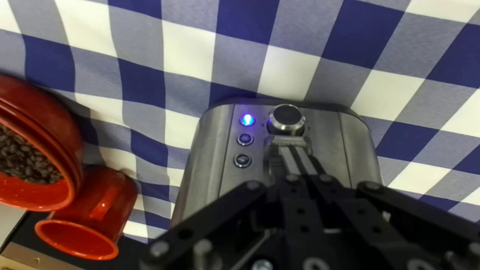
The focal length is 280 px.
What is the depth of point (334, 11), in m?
0.182
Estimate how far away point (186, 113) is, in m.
0.259
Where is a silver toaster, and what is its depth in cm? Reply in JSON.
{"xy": [330, 138], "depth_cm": 19.4}
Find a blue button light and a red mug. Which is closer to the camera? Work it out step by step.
Blue button light: pixel (247, 119), depth: about 20.0 cm
Red mug: pixel (101, 210), depth: about 29.5 cm
Comparison: 20.0 < 29.5
Answer: blue button light
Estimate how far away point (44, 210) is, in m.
0.291
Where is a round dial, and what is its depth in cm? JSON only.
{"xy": [287, 116], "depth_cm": 18.7}
